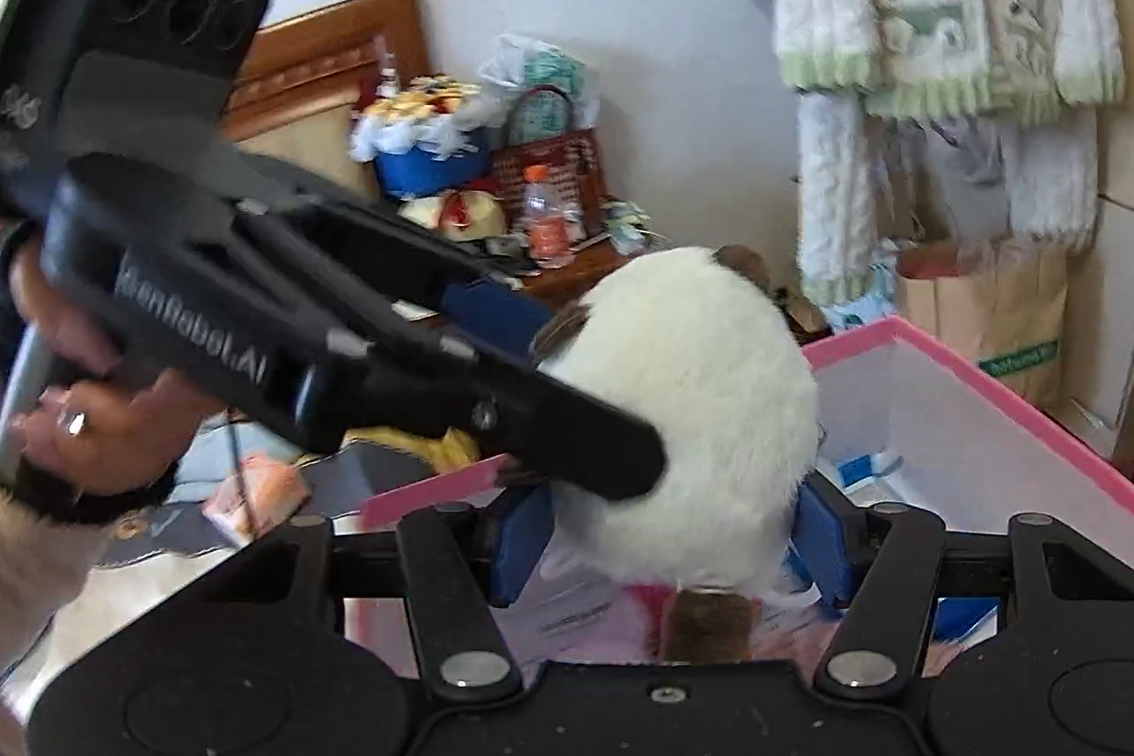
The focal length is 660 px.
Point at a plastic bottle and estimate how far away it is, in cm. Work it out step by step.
Position in the image: (542, 212)
Opposite edges: (534, 164), (552, 268)
Span in the image = √((552 - 534)² + (268 - 164)²) = 106 px
Real span ≈ 17.6 cm
Depth = focal length · real span / span in the image = 660 · 17.6 / 106 = 109.6 cm
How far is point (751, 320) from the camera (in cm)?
14.1
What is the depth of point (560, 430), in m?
0.122
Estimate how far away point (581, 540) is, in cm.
13.9
